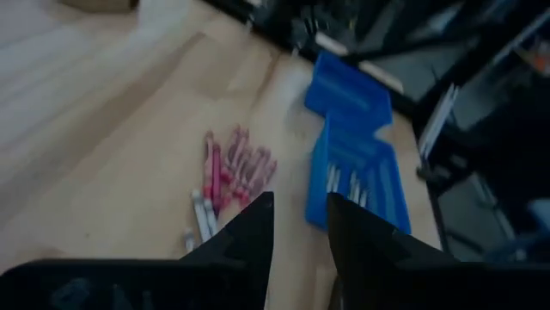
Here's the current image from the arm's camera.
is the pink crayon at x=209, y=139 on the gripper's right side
no
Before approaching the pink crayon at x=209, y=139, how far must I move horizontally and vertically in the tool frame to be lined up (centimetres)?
left: 9.1 cm / down: 3.7 cm
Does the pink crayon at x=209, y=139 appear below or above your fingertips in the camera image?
above
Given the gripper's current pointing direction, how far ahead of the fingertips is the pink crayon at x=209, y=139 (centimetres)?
22.2 cm
